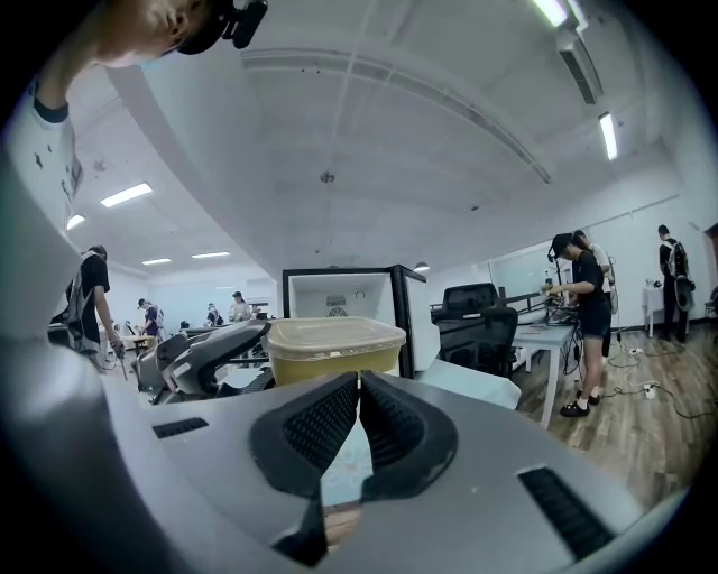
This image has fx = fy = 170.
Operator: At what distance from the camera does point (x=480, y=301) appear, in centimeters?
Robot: 80.5 centimeters
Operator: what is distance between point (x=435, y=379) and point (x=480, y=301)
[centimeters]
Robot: 49.2 centimeters
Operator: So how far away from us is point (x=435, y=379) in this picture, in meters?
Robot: 0.622 meters
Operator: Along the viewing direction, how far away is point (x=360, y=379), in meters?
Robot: 0.102 meters
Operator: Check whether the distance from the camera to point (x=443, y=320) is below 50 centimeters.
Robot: no
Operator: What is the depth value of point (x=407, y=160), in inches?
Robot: 93.0 inches
